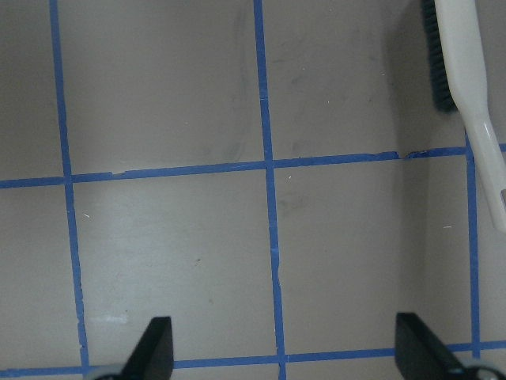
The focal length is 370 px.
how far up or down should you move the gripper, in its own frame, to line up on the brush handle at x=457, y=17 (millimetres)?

215 up

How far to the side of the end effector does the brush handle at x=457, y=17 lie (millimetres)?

196 to the right

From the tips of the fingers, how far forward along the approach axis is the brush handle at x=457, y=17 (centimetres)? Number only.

23.4

